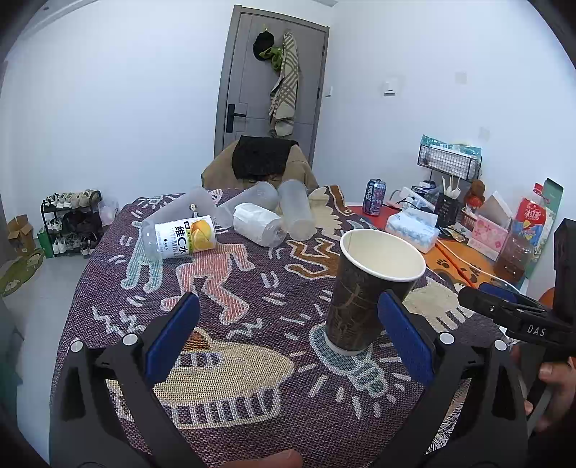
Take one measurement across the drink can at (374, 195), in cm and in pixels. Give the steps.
Real size ≈ 12.2 cm
Endpoints: (370, 215), (378, 178)
Size in pixels = √((378 − 370)² + (215 − 178)²) = 38 px
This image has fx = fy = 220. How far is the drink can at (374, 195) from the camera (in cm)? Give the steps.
Depth = focal length × real size / size in pixels = 220 × 12.2 / 38 = 70.6 cm
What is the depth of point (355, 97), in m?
1.344
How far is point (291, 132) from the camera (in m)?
1.689
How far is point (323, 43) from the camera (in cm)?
148.3
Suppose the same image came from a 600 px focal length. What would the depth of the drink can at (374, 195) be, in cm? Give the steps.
Depth = focal length × real size / size in pixels = 600 × 12.2 / 38 = 192.6 cm
